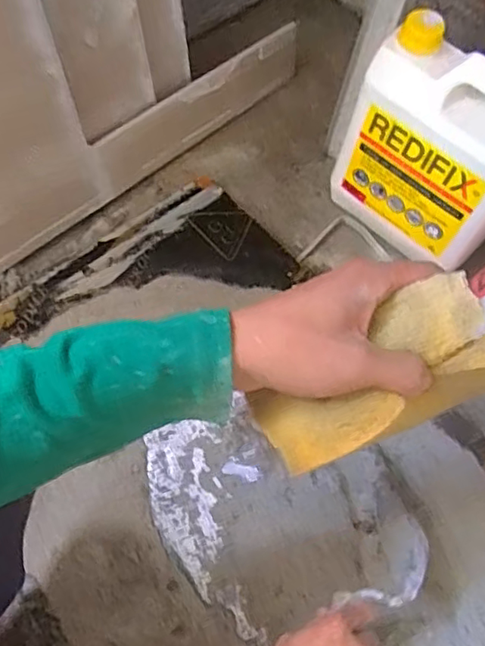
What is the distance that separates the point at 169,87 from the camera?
2.626ft

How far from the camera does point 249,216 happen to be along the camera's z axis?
32.10 inches

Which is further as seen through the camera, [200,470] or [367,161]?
[367,161]

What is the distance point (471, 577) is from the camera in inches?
23.07

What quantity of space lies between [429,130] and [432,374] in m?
0.41

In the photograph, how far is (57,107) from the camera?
67.5 centimetres

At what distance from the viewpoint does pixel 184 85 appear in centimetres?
81.1

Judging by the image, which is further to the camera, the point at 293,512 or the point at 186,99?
the point at 186,99

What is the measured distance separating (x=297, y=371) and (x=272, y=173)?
0.63 meters

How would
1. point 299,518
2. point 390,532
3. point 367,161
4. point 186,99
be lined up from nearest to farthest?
point 390,532
point 299,518
point 367,161
point 186,99

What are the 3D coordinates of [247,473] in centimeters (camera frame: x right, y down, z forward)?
(0.5, 16.9, 64.2)

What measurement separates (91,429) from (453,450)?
0.49m

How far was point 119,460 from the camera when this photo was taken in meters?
0.61

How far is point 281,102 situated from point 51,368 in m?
0.75

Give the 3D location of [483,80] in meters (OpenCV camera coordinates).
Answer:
(0.241, -0.242, 0.607)

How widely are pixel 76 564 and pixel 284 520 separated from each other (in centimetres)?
22.4

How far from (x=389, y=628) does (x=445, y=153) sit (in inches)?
19.88

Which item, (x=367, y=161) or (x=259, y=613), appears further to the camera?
(x=367, y=161)

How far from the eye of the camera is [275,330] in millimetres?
297

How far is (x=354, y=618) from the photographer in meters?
0.48

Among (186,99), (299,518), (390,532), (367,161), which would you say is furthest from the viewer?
(186,99)

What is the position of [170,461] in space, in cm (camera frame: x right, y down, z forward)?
(-8.1, 15.6, 63.8)

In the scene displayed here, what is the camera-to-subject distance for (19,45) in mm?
595
